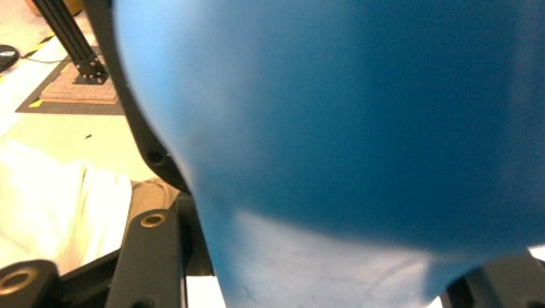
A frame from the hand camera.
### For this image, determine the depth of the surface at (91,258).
30.0 cm.

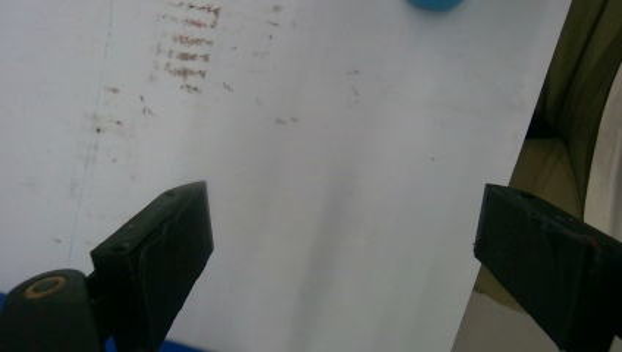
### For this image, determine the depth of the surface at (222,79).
22.2 cm.

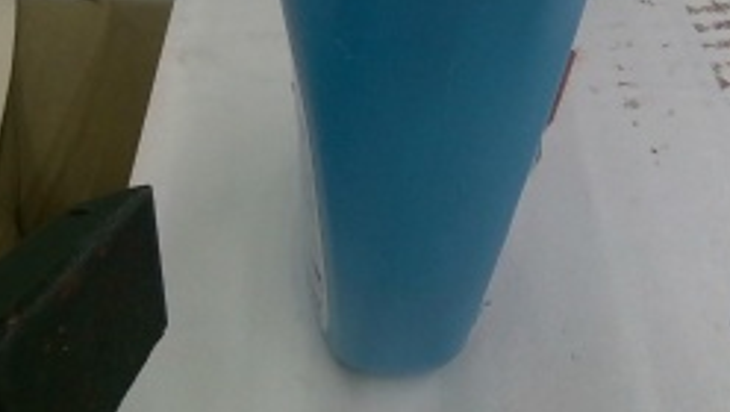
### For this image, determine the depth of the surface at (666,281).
20.1 cm.

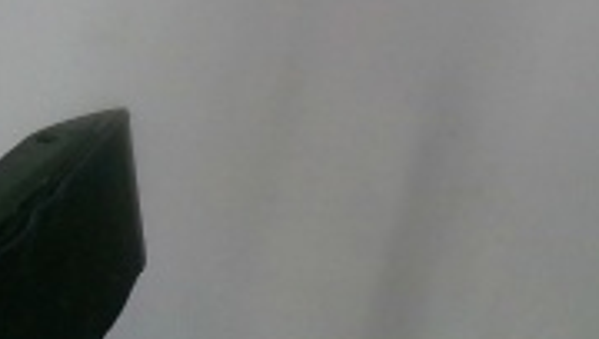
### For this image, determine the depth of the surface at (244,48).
23.3 cm.

